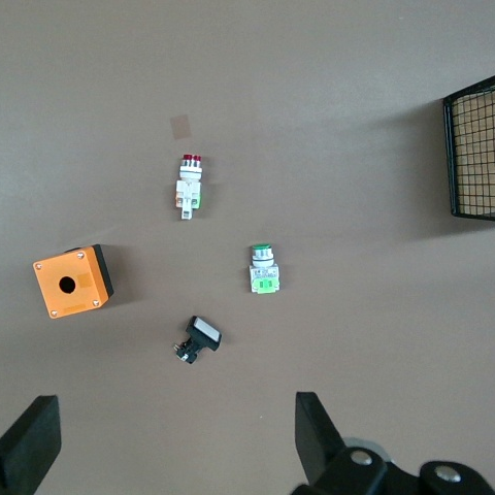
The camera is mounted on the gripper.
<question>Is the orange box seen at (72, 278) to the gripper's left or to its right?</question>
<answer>Left</answer>
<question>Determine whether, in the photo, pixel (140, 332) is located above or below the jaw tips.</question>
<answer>Above</answer>
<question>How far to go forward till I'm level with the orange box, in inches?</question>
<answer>Approx. 13.4 inches</answer>
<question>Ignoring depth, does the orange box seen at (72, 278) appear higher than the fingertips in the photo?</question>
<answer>Yes</answer>
